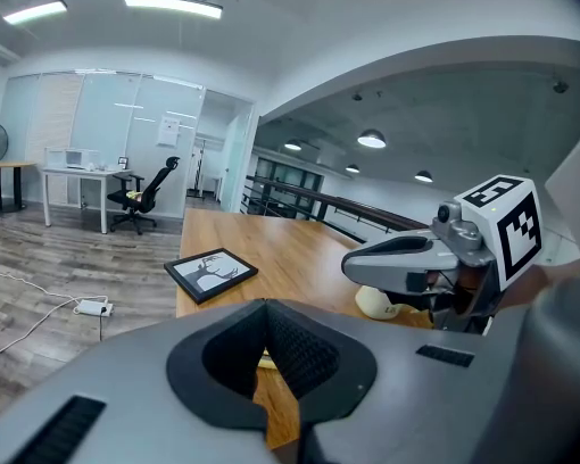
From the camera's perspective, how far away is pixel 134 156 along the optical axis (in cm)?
199.0

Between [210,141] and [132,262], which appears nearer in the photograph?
[132,262]

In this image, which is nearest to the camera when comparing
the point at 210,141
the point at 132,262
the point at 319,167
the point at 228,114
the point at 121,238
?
the point at 132,262

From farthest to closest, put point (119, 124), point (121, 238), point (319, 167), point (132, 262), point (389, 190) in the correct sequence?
point (319, 167), point (389, 190), point (119, 124), point (121, 238), point (132, 262)

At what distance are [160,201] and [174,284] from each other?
2.070 metres

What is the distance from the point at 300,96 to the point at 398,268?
2.809m

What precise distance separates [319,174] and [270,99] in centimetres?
393.6

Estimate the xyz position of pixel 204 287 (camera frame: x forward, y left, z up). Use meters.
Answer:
(0.344, 0.187, -0.127)

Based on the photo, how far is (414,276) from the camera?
5.21 inches

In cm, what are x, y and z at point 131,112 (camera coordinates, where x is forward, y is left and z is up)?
(167.8, 253.3, 197.1)

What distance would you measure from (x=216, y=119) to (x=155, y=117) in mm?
2069

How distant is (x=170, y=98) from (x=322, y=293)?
11.605ft

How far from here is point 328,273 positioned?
1.991 ft

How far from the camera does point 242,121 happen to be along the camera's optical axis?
10.293 feet

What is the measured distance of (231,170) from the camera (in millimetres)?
3460

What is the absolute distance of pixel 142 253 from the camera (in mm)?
1466

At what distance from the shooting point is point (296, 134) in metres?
5.437

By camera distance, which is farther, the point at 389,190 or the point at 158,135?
the point at 389,190

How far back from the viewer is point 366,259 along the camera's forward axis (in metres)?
0.160

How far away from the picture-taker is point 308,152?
19.381ft

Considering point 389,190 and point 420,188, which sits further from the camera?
point 389,190

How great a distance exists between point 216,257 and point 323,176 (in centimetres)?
698.7

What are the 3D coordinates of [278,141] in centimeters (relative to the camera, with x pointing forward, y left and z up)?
(535.7, 34.1, 307.0)
